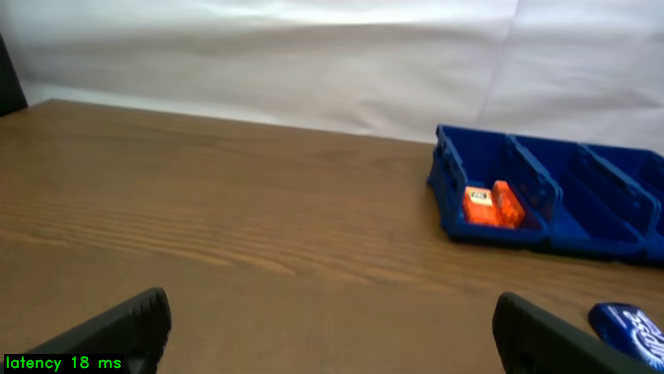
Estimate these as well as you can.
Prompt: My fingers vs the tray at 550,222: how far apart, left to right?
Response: 8.7 inches right to line up with the tray at 550,222.

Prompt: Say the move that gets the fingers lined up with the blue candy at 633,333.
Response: It needs 9.4 inches right and 5.8 inches down.

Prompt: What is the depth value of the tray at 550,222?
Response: Somewhere near 13.7 inches.

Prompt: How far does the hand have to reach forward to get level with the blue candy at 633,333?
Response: Approx. 5.2 inches.

